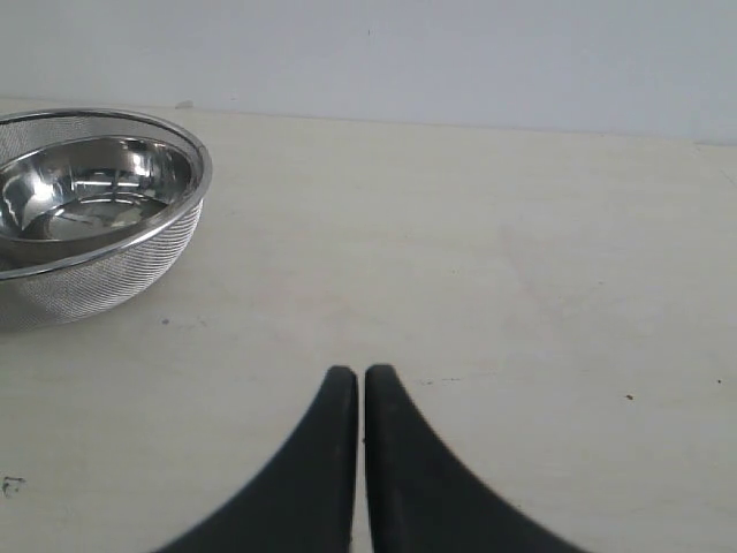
Would the spot at column 243, row 25 be more than 30 cm from the camera in this shot? Reply YES or NO.
YES.

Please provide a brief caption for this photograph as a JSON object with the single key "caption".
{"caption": "A mesh strainer holding a shiny metal bowl on a pale tabletop"}

Is distance camera to the strainer at pixel column 105, row 278 smaller than 67 cm? Reply YES or NO.
YES.

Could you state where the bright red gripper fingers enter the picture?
The gripper fingers are dark rather than bright red, and they enter from the bottom edge.

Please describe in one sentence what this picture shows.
A pale, lightly marked work surface is shown with a metal mesh basket containing a shiny bowl at the left, and dark gripper fingers extending in from the bottom edge.

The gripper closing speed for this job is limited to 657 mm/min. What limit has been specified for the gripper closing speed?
657 mm/min

Is the spot at column 465, row 273 further away from the camera than the spot at column 714, row 73? Reply YES or NO.
NO.

how about the spot at column 303, row 254, is it farther than 100 cm from the camera
Reply YES or NO.
NO.

